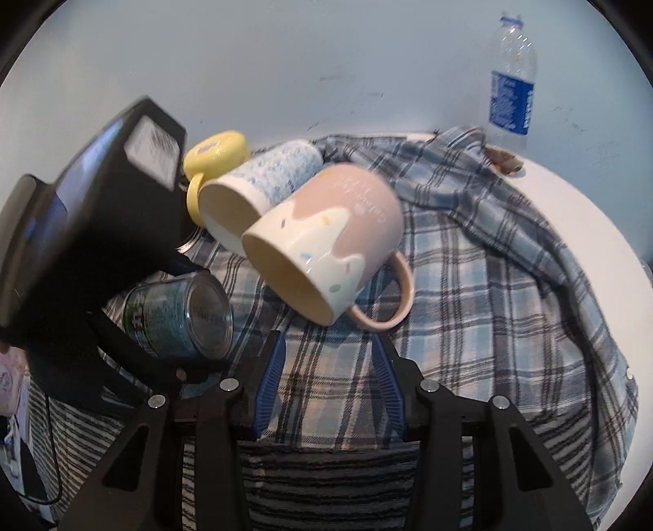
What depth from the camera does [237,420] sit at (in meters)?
0.064

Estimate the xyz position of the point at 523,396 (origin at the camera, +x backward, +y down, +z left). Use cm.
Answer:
(-11.5, 8.5, -13.5)

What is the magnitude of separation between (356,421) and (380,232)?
12.0 cm

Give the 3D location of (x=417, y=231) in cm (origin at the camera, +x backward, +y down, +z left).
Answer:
(-22.6, -3.9, -8.8)

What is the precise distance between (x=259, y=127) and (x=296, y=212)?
36.2 centimetres

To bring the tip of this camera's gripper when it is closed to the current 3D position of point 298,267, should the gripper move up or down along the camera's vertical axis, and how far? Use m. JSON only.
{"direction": "up", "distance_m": 0.039}

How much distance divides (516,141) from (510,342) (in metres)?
0.270

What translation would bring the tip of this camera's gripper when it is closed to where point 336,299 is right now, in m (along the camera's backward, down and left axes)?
(-0.008, -0.022, -0.005)

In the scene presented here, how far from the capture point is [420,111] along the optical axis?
1.125ft

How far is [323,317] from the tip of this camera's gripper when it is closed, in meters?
0.032

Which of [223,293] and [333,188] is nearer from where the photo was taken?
[333,188]

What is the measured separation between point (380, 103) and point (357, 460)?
1.495 feet

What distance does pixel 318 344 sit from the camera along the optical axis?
0.577 ft

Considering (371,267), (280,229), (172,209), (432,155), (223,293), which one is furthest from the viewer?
(432,155)

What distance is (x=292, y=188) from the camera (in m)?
0.226

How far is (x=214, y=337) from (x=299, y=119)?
0.387 m

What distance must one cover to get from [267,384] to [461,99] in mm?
478

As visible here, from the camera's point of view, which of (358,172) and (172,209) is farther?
(358,172)

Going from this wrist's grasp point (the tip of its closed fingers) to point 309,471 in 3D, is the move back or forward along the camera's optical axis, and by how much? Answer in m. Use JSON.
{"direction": "back", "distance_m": 0.036}

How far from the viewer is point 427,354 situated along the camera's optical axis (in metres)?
0.154

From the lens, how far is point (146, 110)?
61 mm

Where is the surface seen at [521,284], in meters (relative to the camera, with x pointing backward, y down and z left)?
(-0.164, 0.010, -0.165)

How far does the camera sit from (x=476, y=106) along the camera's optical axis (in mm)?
307

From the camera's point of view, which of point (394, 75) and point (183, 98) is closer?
point (394, 75)

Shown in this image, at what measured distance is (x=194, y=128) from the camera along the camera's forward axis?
15.37 inches

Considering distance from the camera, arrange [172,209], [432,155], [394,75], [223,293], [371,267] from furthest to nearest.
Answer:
[394,75] > [432,155] > [223,293] > [371,267] > [172,209]

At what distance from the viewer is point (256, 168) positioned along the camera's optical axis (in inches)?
8.05
